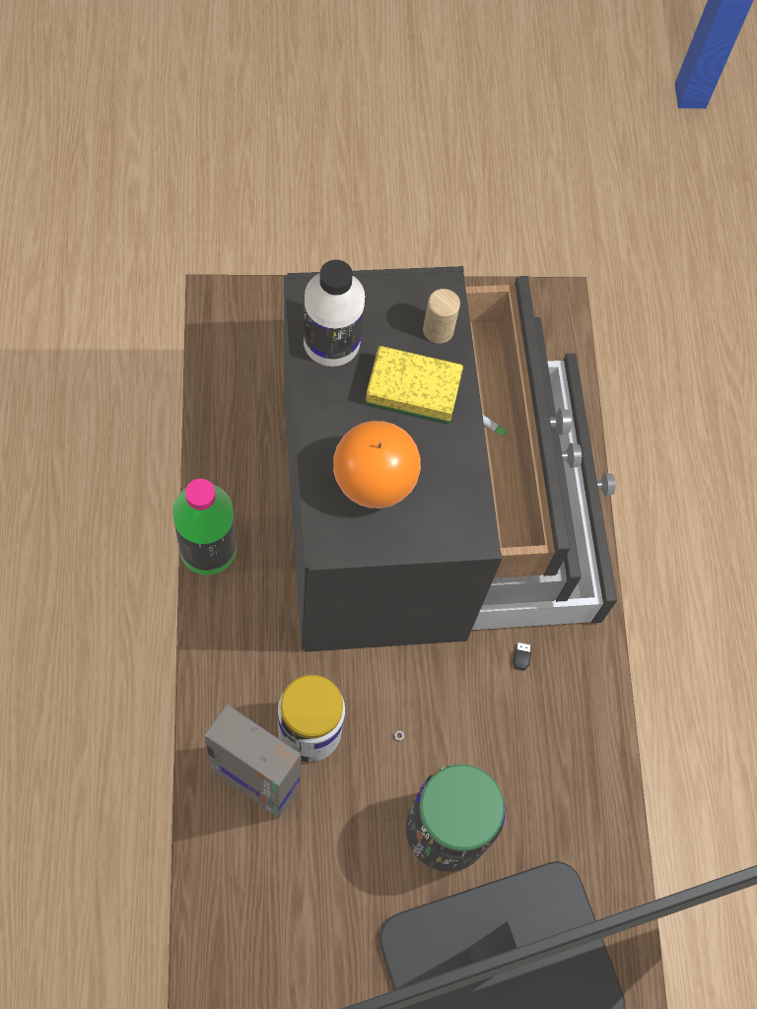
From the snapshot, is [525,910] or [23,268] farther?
[23,268]

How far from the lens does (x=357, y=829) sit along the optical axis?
4.632 feet

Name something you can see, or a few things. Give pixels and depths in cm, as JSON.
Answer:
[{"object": "bottle", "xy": [333, 314], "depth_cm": 124.5}, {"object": "sponge", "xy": [414, 384], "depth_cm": 129.6}]

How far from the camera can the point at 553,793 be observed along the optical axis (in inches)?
56.70

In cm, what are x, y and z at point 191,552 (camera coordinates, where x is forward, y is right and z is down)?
(145.3, -20.2, 5.2)

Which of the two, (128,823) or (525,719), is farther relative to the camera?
(128,823)

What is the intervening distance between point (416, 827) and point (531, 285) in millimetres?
717

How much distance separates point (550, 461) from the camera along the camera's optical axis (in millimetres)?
1312

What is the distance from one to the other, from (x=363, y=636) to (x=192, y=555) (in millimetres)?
206

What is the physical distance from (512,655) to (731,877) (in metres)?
0.534

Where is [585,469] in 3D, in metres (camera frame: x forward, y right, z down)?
(1.501, 0.232, -0.039)

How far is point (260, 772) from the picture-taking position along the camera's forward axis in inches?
49.45

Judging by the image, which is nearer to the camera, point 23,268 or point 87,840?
point 87,840

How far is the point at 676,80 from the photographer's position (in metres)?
2.667

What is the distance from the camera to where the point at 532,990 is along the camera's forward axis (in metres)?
1.351

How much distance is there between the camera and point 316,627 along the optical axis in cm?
140.4

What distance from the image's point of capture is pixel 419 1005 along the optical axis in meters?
1.338

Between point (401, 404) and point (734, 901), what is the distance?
1172 mm
